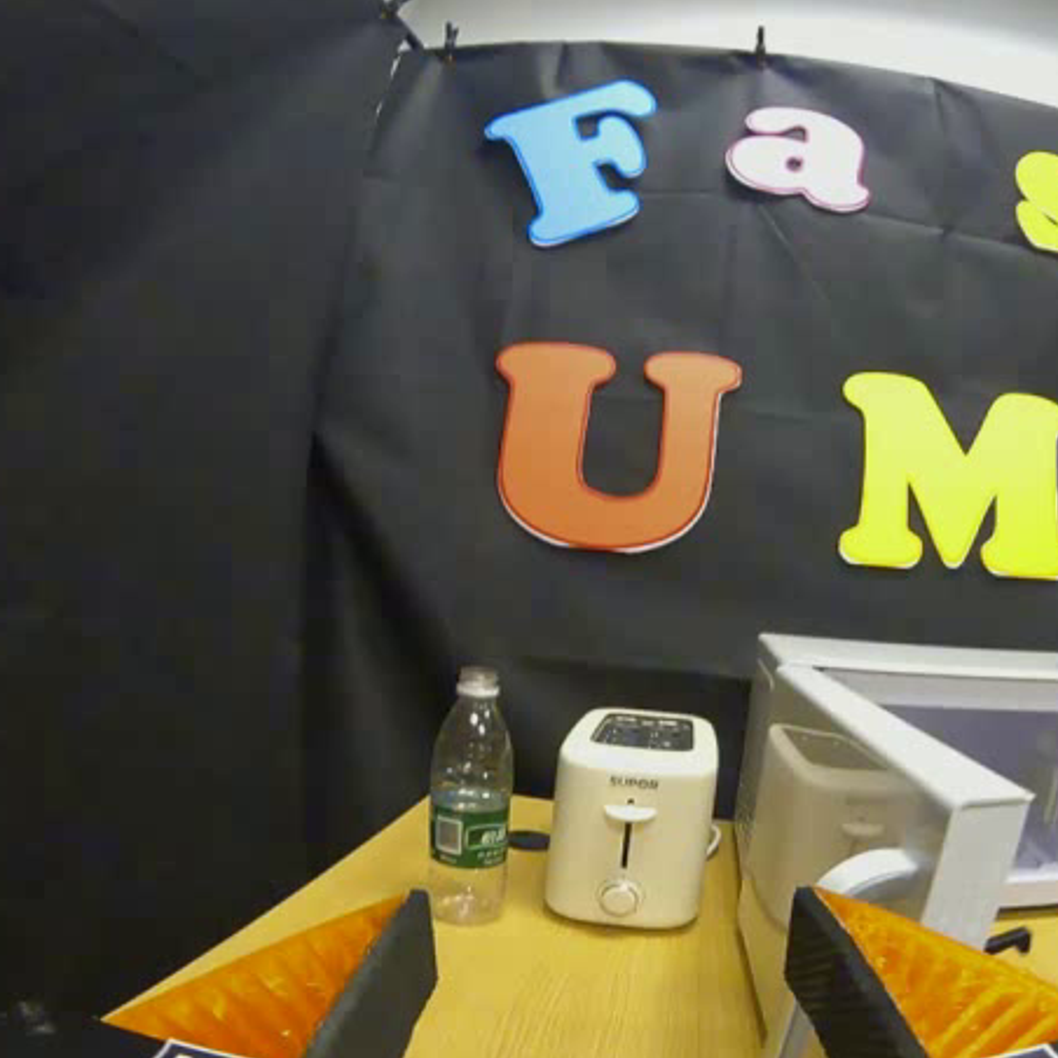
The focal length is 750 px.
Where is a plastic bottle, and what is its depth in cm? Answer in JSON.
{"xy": [471, 745], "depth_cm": 49.1}
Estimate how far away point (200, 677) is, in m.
0.73
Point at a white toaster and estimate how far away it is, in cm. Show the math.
Pixel: (637, 757)
Endpoints: (552, 809), (713, 826)
Size in pixels = √((713 - 552)² + (826 - 809)²) = 162 px
True size ≈ 11.5 cm
Distance from the camera = focal length · true size / size in pixels = 750 · 11.5 / 162 = 53.2 cm
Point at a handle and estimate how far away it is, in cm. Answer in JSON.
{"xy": [878, 869], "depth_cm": 22.3}
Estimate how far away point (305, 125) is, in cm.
75.0
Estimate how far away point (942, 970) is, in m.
0.11
